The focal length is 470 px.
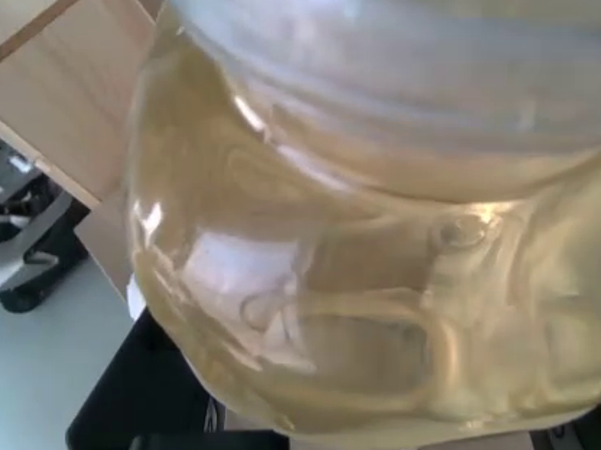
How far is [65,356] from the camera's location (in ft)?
5.31

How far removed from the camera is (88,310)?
1705 millimetres

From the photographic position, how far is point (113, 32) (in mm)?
734

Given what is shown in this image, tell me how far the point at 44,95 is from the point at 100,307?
1128 millimetres

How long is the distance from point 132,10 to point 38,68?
0.16 metres

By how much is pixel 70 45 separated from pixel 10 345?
4.751 feet

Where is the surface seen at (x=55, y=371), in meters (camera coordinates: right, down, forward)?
(-0.810, 0.487, 1.596)

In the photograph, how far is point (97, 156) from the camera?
2.653 ft

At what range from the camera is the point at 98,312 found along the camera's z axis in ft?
5.53

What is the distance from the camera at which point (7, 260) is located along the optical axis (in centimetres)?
169.3

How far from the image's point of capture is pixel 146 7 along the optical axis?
0.72 metres

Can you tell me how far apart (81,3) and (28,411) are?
4.446ft

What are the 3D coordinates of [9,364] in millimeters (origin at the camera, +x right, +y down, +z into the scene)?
(-1025, 493, 1701)

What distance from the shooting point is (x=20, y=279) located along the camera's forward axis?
1.71 metres

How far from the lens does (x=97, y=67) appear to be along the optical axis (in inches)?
29.36

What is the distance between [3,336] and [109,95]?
4.755 ft

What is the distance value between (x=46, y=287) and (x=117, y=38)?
1.36 m

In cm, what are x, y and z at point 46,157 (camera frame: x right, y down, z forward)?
(-40.2, -10.7, 76.9)
